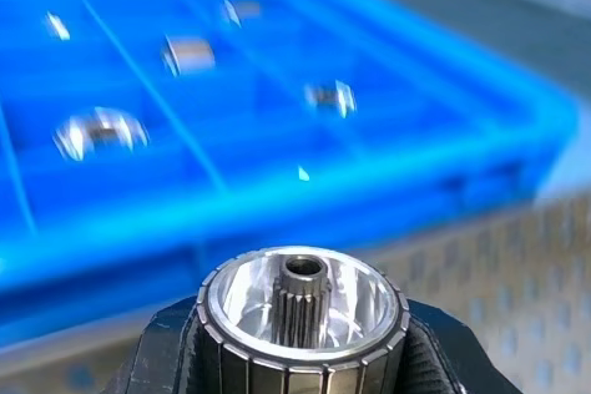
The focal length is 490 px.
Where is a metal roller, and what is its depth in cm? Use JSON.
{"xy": [304, 326], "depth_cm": 8.0}
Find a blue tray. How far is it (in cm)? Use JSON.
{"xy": [107, 251], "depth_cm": 11.5}
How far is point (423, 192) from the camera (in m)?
0.160
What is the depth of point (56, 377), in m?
0.123
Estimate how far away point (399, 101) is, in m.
0.223
